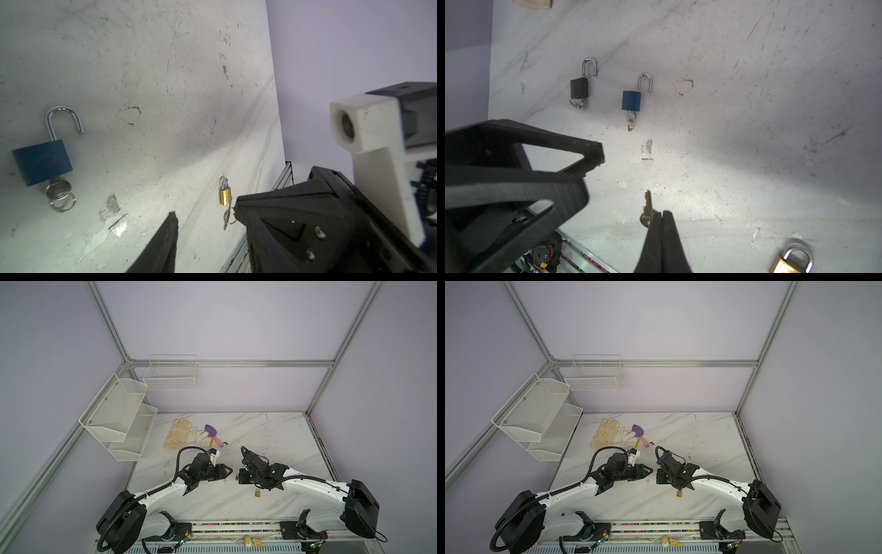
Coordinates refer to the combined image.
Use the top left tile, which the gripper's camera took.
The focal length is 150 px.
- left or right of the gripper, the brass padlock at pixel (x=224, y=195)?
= right
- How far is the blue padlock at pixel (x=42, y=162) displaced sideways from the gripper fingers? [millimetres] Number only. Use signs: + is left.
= +119
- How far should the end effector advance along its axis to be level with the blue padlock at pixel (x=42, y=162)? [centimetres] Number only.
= 2.8
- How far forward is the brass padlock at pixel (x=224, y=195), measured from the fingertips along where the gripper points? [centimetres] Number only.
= 13.7
